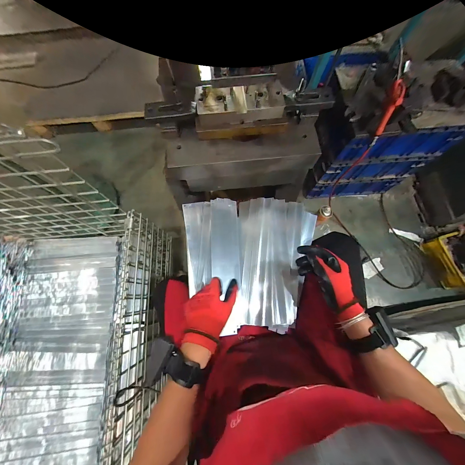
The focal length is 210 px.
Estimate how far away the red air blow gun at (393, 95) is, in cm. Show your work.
Edge pixels: (402, 39), (370, 148)
True span ≈ 34.1 cm
Apparent span = sqrt((402 - 370)^2 + (148 - 39)^2) = 114 px
Distance = focal length * true span / apparent span = 210 * 34.1 / 114 = 62.8 cm
